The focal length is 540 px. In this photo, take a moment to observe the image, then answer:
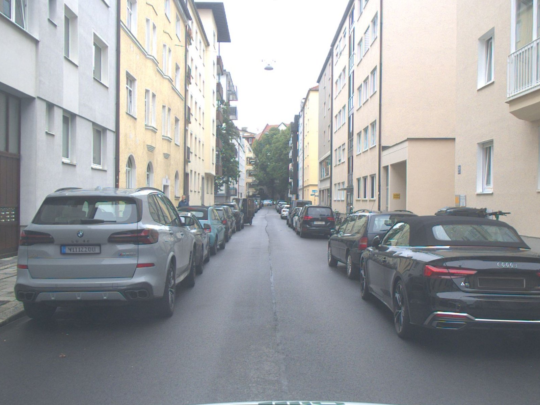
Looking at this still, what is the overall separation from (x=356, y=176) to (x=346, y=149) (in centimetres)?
510

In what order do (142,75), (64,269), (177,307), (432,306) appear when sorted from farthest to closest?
(142,75), (177,307), (64,269), (432,306)

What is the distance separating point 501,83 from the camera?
1390 cm

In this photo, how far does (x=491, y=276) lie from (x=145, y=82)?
22580 mm

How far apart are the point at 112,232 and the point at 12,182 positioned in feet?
25.5

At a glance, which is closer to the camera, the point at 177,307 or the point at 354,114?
the point at 177,307

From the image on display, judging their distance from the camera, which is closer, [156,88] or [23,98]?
[23,98]

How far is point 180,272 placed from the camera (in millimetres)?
8329

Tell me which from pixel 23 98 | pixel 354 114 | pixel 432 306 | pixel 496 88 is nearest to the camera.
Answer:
pixel 432 306

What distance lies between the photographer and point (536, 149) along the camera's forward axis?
12063 millimetres

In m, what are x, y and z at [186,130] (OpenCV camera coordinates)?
(-6.08, -4.98, 39.81)

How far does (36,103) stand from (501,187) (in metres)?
11.8

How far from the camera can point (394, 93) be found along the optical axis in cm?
2734

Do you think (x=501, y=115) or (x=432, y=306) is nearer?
(x=432, y=306)

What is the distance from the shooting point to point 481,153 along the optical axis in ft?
50.2

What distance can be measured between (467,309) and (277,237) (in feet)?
70.1

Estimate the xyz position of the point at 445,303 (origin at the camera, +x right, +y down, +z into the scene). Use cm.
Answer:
(181, 99, 562)

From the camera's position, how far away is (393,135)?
27.4 metres

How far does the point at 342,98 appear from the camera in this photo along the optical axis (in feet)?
140

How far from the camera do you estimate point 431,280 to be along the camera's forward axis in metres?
5.67

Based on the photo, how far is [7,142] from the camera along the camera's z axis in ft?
41.8

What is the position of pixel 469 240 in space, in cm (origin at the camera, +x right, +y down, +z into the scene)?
(227, 42, 618)

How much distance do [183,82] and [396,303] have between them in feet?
106
